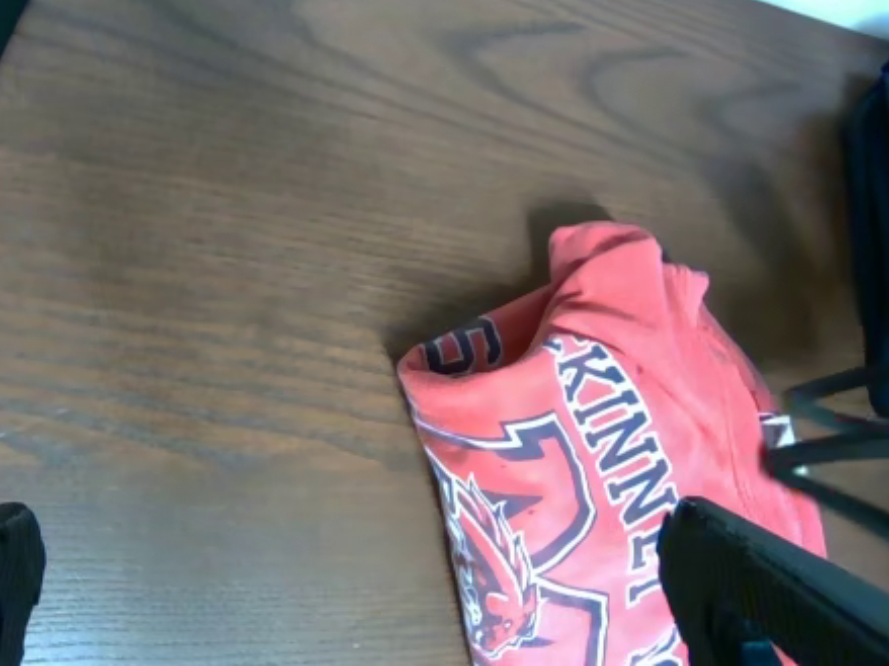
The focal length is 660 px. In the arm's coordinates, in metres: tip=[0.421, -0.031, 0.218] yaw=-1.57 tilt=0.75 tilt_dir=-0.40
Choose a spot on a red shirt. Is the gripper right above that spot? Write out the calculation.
Red shirt: at (594, 409)
Going straight down, the gripper lands at: (181, 474)
Gap right in the image ~ 0.165 m
Gap up in the image ~ 0.030 m
Image right, in the arm's axes = (cos(yaw), sin(yaw)) = (cos(-1.57), sin(-1.57)) = (0.001, -1.000)
Image up, in the arm's axes = (-sin(yaw), cos(yaw)) = (1.000, 0.001)
Move = gap right * image right + gap up * image up = 0.165 * (0.001, -1.000) + 0.030 * (1.000, 0.001) = (0.030, -0.165) m
New position = tip + move = (0.421, -0.031) + (0.030, -0.165) = (0.451, -0.196) m
Distance to move = sqrt(0.030**2 + (-0.165)**2) = 0.168 m
Lined up (within 0.02 m)? 0.168 >= 0.02, so no
